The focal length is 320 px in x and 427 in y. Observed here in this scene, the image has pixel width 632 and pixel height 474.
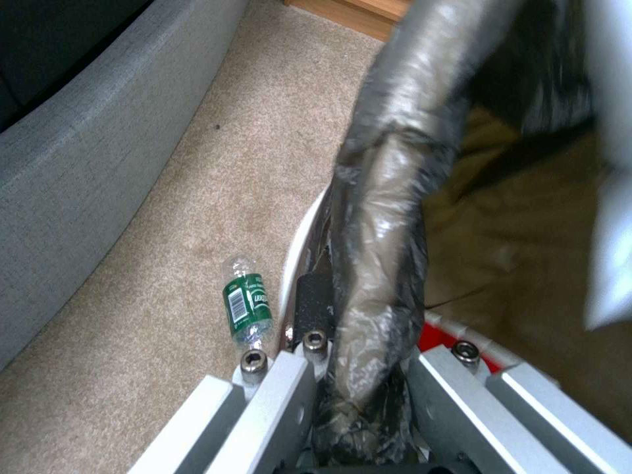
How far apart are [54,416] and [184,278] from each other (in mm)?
189

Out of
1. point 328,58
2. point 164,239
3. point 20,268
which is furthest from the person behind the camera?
point 328,58

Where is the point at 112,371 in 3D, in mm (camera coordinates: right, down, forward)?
(-259, 125, 404)

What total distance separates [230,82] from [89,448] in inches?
21.61

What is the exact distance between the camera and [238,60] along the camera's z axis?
0.727 metres

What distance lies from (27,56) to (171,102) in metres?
0.209

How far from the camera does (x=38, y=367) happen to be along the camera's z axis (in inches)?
15.28

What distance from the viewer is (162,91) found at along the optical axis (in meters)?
0.491

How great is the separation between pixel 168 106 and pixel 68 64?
154 mm

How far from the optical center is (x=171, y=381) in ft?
1.359

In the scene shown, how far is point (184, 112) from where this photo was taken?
1.885 feet

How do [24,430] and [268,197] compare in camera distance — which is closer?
[24,430]

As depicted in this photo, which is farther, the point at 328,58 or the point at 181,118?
the point at 328,58

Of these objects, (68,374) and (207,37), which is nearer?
(68,374)

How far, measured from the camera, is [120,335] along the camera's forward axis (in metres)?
0.425

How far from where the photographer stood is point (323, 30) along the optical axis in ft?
2.774

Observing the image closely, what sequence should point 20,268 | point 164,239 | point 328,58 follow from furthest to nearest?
point 328,58, point 164,239, point 20,268

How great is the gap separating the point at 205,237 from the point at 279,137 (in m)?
0.228

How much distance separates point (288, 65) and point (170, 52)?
32.6 centimetres

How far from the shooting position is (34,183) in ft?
1.071

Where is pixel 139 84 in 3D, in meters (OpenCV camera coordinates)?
(-0.238, -0.159, 0.431)

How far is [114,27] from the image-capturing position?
1.366 feet

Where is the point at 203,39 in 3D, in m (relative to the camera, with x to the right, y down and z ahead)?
(-0.206, -0.276, 0.583)
